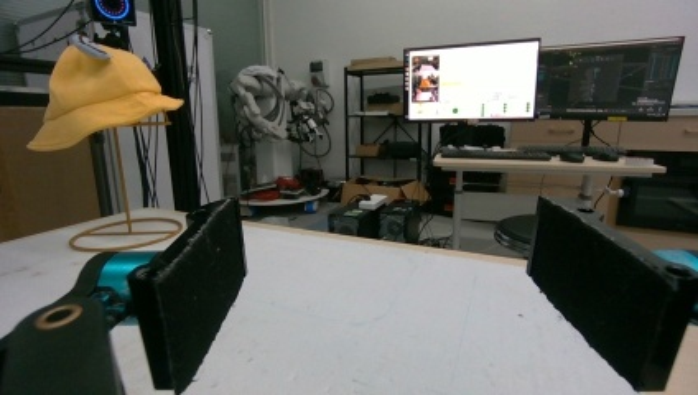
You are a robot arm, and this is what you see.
depth of the spot at (231,76)
Reply in plain English.
=> The spot at (231,76) sits 131.6 in from the camera.
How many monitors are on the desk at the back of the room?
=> There are two monitors on the desk.
Tell me whether the hat at (99,91) is closer to the camera than the spot at (249,320). (Y/N)
=> N
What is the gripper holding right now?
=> The gripper isn't holding anything; its jaws are open and empty.
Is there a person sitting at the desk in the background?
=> No, nobody is there.
How far off is the spot at (468,313) from whoever took this picture? Reply in plain English.
=> The spot at (468,313) has a depth from the camera of 13.8 in.
